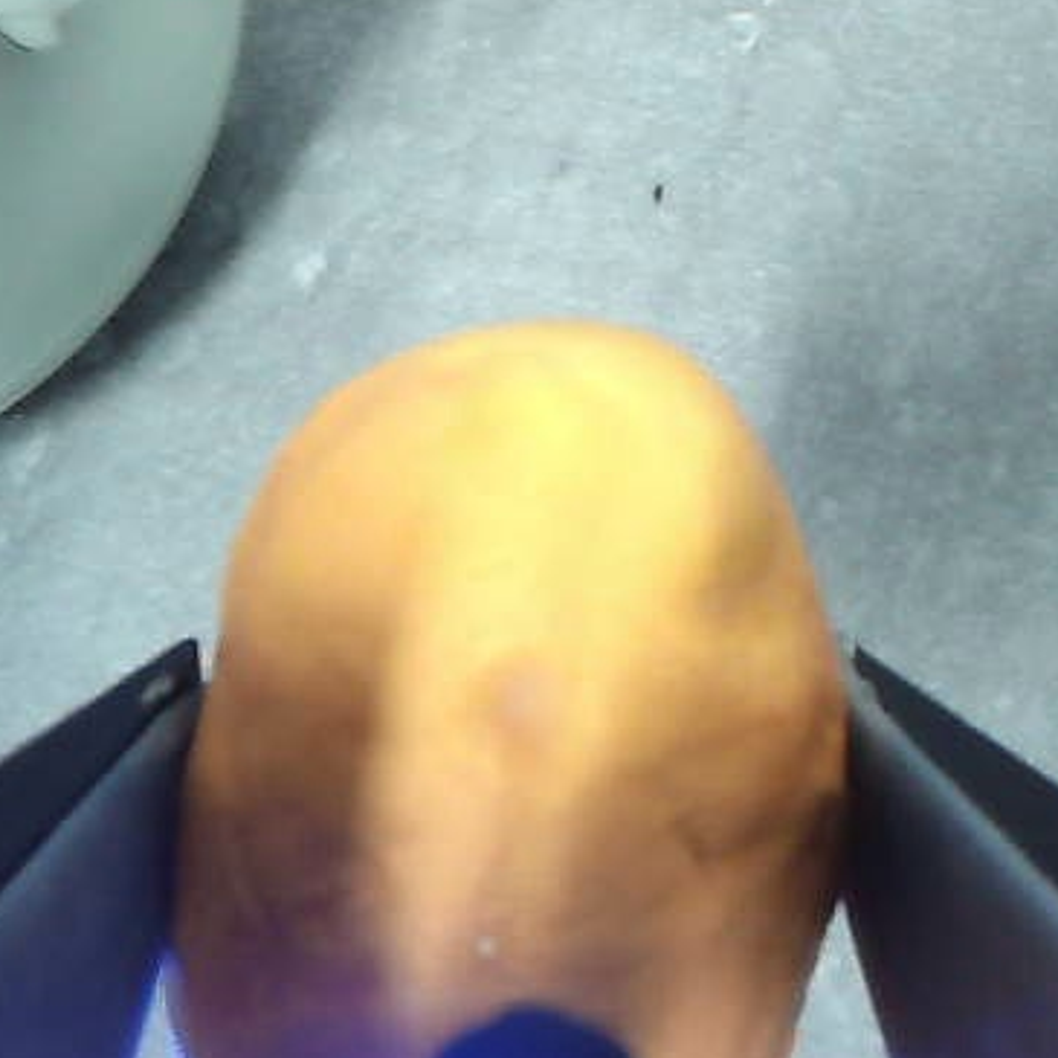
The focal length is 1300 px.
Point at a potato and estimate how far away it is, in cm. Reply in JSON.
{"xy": [514, 688], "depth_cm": 9.0}
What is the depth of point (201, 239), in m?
0.33
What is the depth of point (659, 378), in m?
0.11
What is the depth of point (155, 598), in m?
0.31
